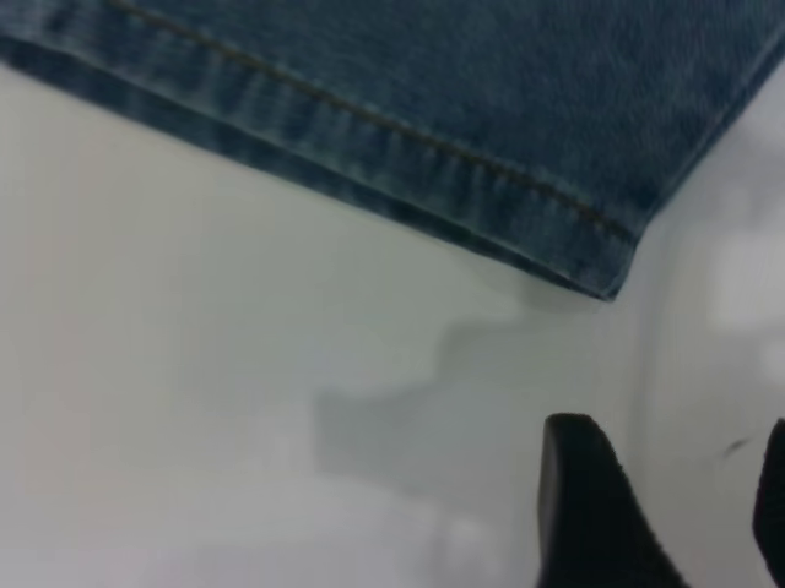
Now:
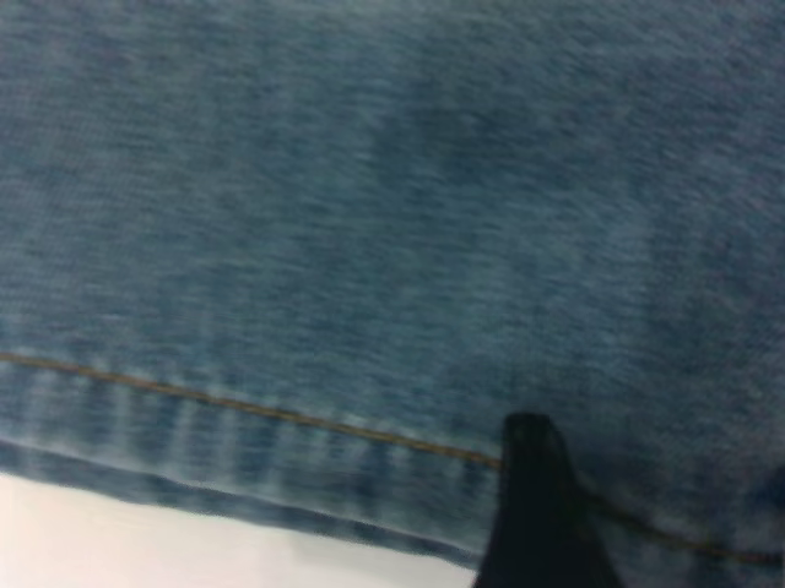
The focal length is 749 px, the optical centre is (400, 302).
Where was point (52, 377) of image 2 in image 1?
[169, 36]
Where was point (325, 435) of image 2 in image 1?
[348, 115]
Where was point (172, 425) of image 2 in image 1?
[246, 88]
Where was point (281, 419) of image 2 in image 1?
[320, 98]
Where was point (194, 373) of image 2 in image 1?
[269, 53]
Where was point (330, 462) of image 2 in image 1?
[348, 135]
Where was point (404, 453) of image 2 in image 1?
[398, 137]
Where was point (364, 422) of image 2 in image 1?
[378, 110]
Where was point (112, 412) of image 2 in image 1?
[206, 70]
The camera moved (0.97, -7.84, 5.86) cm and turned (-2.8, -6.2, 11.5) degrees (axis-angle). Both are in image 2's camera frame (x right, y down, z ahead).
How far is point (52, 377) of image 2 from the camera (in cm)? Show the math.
In image 1: (169, 36)
Lens distortion: small
With the camera's turn undone = (169, 36) rotated by (2.8, 6.2, -11.5) degrees = (201, 46)
Shift in y = 46 - 377 = -331 px
Pixels from centre = 46 - 302 = -256 px
Depth = (focal length × move down - pixels from centre × move ahead) / shift = (749 × (-7.84) - (-256) × 5.86) / (-331) = (-5872.16 - (-1500.16)) / (-331) = -4372 / (-331) = 13.2 cm
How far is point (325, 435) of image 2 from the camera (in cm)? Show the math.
In image 1: (348, 115)
Lens distortion: small
With the camera's turn undone = (348, 115) rotated by (2.8, 6.2, -11.5) degrees = (388, 83)
Shift in y = 83 - 435 = -352 px
Pixels from centre = 83 - 302 = -219 px
Depth = (focal length × move down - pixels from centre × move ahead) / shift = (749 × (-7.84) - (-219) × 5.86) / (-352) = (-5872.16 - (-1283.34)) / (-352) = -4588.82 / (-352) = 13.0 cm
